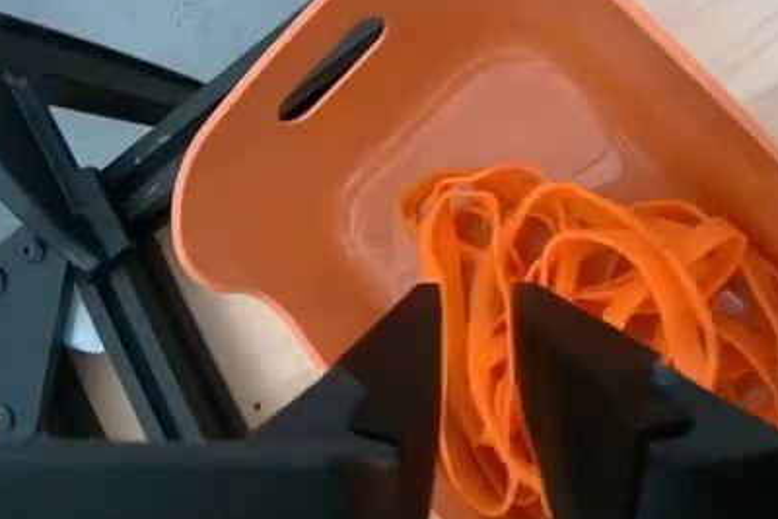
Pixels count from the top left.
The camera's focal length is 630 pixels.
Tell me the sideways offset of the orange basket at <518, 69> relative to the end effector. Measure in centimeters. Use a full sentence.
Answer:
The left/right gap between the gripper fingers and the orange basket at <518, 69> measures 1.5 cm right.
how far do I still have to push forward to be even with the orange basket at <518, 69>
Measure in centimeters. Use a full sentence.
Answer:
In the gripper's forward direction, the gap from the tips to the orange basket at <518, 69> measures 7.4 cm.
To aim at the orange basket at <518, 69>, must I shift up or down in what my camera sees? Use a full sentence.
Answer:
In the camera picture, the jaws need to travel toward the orange basket at <518, 69> by going up.
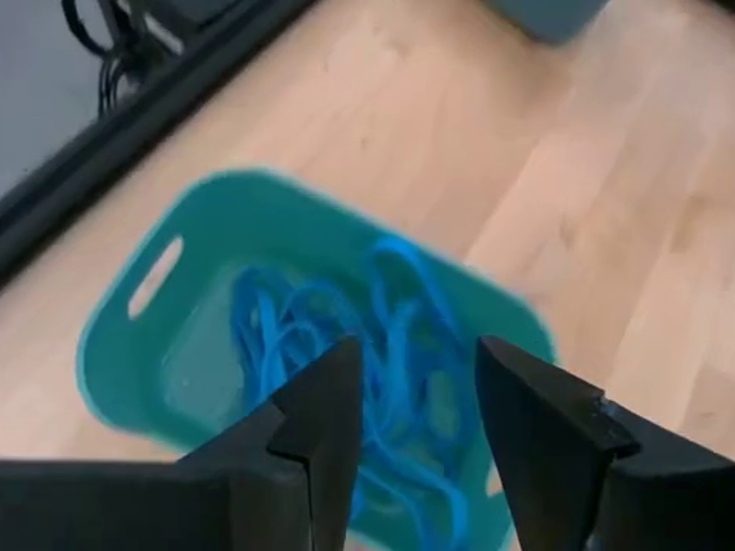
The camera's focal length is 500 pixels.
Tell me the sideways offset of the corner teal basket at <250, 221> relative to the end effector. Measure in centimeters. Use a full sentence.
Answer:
The left/right gap between the gripper fingers and the corner teal basket at <250, 221> measures 6.3 cm left.
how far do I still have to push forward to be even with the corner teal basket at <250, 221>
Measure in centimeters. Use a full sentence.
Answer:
In the gripper's forward direction, the gap from the tips to the corner teal basket at <250, 221> measures 10.7 cm.
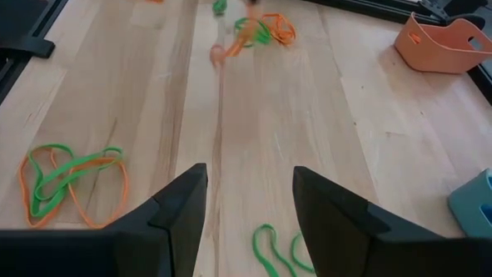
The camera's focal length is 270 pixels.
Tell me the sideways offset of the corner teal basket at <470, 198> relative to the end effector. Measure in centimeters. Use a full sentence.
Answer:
The left/right gap between the gripper fingers and the corner teal basket at <470, 198> measures 26.1 cm right.
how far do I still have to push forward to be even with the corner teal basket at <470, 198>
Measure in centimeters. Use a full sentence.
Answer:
In the gripper's forward direction, the gap from the tips to the corner teal basket at <470, 198> measures 15.7 cm.
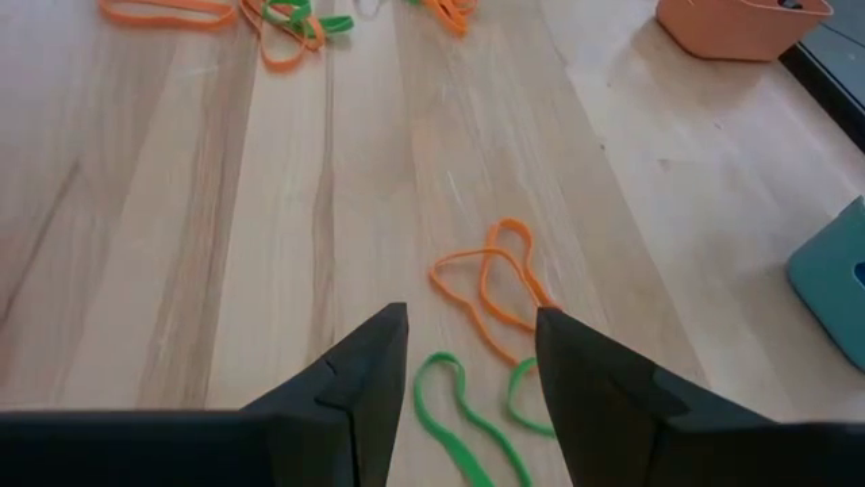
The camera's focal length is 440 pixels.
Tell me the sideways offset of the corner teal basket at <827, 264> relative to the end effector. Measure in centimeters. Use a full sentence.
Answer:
The left/right gap between the gripper fingers and the corner teal basket at <827, 264> measures 21.7 cm right.
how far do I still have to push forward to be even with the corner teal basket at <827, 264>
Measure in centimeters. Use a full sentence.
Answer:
In the gripper's forward direction, the gap from the tips to the corner teal basket at <827, 264> measures 13.7 cm.
